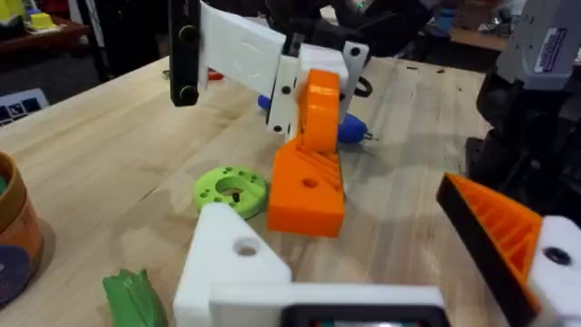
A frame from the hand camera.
farther from lens, the bucket at (14, 245) or the blue screwdriver at (349, 130):
the blue screwdriver
farther from lens, the green vegetable at (136, 295) or the spot at pixel (242, 311):
the green vegetable at (136, 295)
farther from lens, the spot at pixel (400, 134) or the spot at pixel (369, 26):
the spot at pixel (400, 134)
farther from lens, the spot at pixel (351, 157) or the green disc at (230, 189):
the spot at pixel (351, 157)
farther from lens, the spot at pixel (315, 119) or the holder at (20, 223):
the holder at (20, 223)
farther from lens, the spot at pixel (445, 128) or the spot at pixel (186, 219):
the spot at pixel (445, 128)
3D distance between the spot at pixel (315, 119) and the green disc at (230, 189):
253 mm
